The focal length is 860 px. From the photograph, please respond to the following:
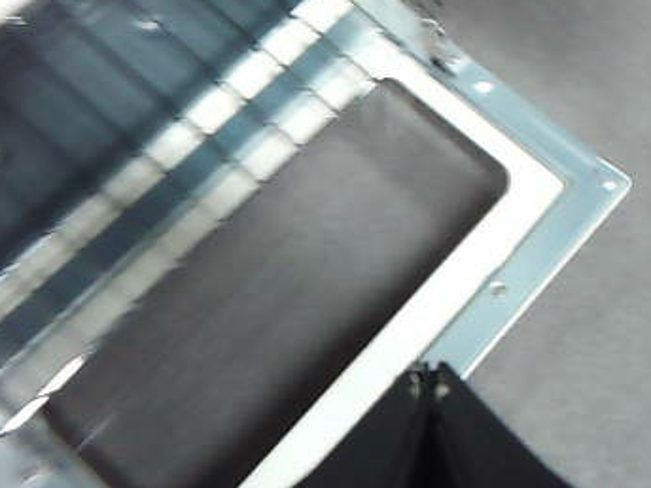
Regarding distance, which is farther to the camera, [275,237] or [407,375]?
[275,237]

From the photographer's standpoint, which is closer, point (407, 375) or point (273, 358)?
point (407, 375)

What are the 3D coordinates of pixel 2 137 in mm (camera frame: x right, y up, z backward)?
(-151, 51, -427)

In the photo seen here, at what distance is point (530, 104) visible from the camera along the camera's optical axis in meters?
0.41

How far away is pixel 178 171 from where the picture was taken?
0.42 meters

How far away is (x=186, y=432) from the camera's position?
0.41m

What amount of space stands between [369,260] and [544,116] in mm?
112

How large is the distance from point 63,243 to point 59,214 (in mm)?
14

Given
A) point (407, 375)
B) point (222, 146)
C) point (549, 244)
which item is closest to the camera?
point (407, 375)

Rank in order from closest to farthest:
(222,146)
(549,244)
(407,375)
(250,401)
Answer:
(407,375) < (549,244) < (250,401) < (222,146)

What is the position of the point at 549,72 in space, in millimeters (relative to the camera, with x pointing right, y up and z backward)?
(122, 94, -458)

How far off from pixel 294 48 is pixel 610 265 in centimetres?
19.5

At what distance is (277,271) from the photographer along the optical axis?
0.43 metres

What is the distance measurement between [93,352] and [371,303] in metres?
0.13

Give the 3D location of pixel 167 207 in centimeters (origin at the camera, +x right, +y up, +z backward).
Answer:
(-7.6, 1.8, -43.2)

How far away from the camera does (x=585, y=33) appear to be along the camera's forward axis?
46.4 centimetres

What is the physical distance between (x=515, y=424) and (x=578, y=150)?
134 millimetres

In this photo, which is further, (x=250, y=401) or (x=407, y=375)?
(x=250, y=401)

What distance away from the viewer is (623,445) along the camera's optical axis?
0.40 metres

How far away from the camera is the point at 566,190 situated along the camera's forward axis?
1.292 ft

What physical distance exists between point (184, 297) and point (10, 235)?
8.2cm

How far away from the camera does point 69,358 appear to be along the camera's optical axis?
416 millimetres

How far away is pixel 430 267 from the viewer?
1.402 feet
